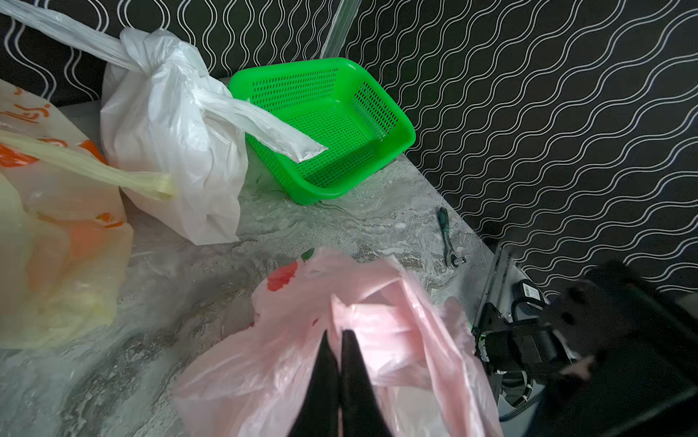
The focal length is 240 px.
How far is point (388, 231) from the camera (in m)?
0.535
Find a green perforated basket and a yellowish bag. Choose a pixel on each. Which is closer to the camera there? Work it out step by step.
Green perforated basket: at (325, 96), depth ≈ 63.0 cm
Yellowish bag: at (66, 232), depth ≈ 22.7 cm
Depths: 22.7 < 63.0
Answer: yellowish bag
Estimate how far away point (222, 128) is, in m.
0.308
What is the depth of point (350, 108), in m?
0.667
